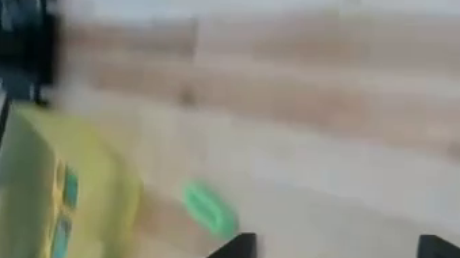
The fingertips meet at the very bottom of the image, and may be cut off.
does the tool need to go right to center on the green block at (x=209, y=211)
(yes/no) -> no
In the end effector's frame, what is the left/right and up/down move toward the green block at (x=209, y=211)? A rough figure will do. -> It's 8 cm to the left and 10 cm down in the gripper's frame.
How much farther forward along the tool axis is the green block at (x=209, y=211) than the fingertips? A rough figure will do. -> Estimated 24 cm.
